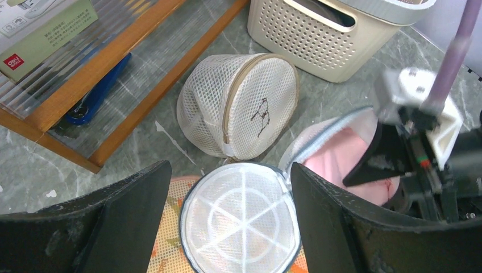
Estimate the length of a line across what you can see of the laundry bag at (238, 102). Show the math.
Actual size ≈ 13.9 cm
Opposite edges: (238, 54), (238, 160)
Size in the image = 160 - 54 = 106 px
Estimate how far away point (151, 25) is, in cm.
28.8
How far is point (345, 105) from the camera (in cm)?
47.4
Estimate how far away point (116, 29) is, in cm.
28.4
